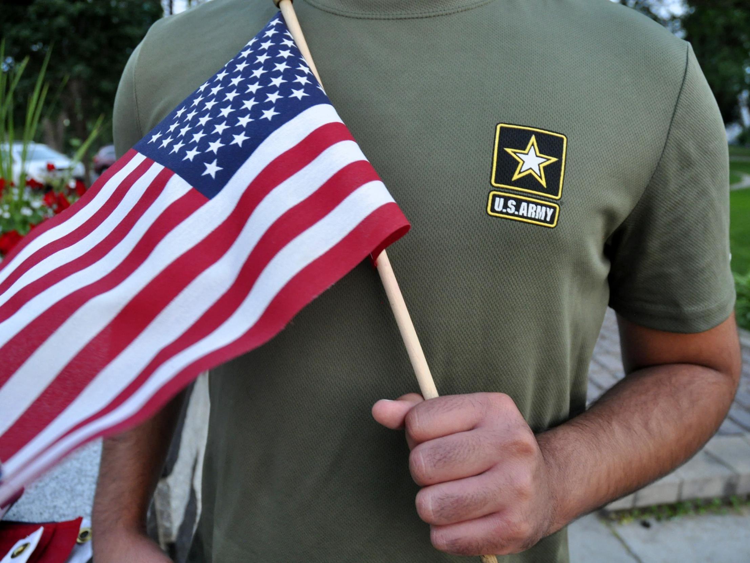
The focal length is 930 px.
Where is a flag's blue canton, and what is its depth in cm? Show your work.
Location: (235, 110)
Edges: (168, 167), (300, 53)
Span in pixels = √((300 − 168)² + (167 − 53)²) = 174 px
True span ≈ 12.6 cm
Distance from the camera = focal length × true span / span in pixels = 930 × 12.6 / 174 = 67.3 cm
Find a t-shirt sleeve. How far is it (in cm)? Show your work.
Location: (680, 224)
Edges: (662, 329), (691, 50)
Span in pixels = √((691 − 662)² + (329 − 50)²) = 281 px
True span ≈ 20.5 cm
Distance from the camera = focal length × true span / span in pixels = 930 × 20.5 / 281 = 67.8 cm
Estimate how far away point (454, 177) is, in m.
0.66
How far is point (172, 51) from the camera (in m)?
0.76
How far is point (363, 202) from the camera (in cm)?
62.2
